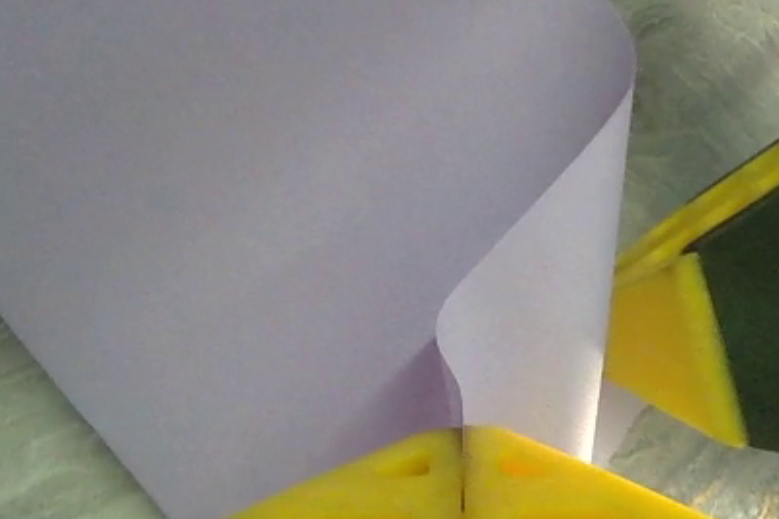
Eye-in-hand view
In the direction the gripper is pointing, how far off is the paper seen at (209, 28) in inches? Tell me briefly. Looks like 2.1 inches.
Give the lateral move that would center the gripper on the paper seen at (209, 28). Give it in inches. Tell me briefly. Maybe 1.6 inches to the left.
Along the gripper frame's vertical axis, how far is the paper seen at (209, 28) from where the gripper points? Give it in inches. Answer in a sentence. The gripper should go 1.6 inches up.
